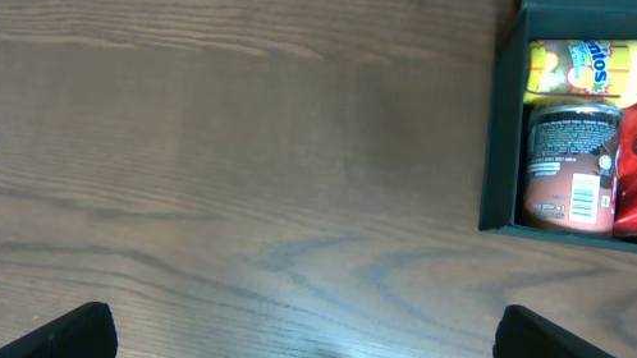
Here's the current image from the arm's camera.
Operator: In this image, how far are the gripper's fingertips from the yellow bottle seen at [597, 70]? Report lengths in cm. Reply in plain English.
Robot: Distance from the fingertips to the yellow bottle seen at [597, 70]: 36.3 cm.
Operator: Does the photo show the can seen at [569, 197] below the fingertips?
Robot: No.
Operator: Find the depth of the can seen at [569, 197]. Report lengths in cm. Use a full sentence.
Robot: In camera coordinates, the can seen at [569, 197] has a depth of 31.4 cm.
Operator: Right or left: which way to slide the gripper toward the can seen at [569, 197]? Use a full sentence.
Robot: The lateral correction needed for the can seen at [569, 197] is to the right.
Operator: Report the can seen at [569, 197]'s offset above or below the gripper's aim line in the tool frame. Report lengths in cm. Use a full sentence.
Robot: In gripper coordinates, the vertical correction needed to align with the can seen at [569, 197] is 7.9 cm down.
